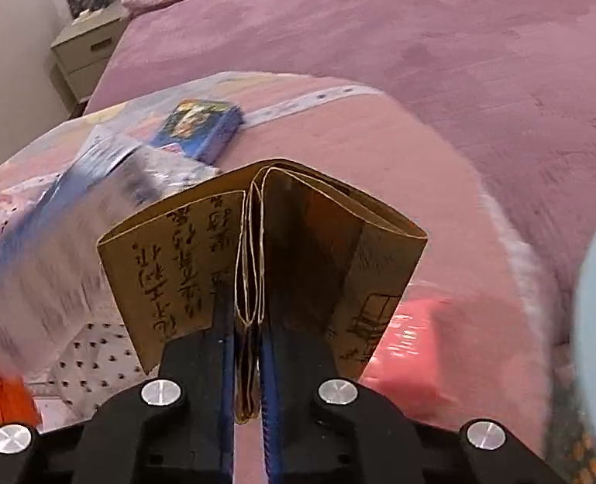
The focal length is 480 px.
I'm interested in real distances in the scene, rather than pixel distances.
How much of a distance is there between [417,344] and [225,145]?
220 mm

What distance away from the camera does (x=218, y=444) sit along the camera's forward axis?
0.076 meters

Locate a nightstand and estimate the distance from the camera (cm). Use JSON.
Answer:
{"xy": [85, 45], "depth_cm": 186.6}

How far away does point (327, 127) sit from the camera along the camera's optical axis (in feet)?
1.140

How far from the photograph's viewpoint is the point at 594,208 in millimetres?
468

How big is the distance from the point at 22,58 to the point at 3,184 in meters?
1.707

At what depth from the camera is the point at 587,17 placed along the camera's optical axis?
73.4cm

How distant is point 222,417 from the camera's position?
0.082 meters

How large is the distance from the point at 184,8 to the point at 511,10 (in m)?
0.957

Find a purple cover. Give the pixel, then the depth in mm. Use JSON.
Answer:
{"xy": [518, 30], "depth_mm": 756}

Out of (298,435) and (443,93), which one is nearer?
(298,435)

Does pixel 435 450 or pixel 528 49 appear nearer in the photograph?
pixel 435 450

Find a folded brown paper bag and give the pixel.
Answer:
(263, 255)

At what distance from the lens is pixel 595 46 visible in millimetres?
666

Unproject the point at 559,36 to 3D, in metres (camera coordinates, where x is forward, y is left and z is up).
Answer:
(0.713, -0.486, 0.351)

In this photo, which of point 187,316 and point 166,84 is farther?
point 166,84

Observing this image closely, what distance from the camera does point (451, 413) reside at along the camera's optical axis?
19.9cm

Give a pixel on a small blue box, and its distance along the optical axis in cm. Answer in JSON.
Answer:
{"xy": [204, 127], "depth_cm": 35.5}

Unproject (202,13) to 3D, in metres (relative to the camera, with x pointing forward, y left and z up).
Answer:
(1.221, 0.262, 0.643)

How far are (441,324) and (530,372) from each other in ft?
0.168

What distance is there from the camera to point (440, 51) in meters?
0.762
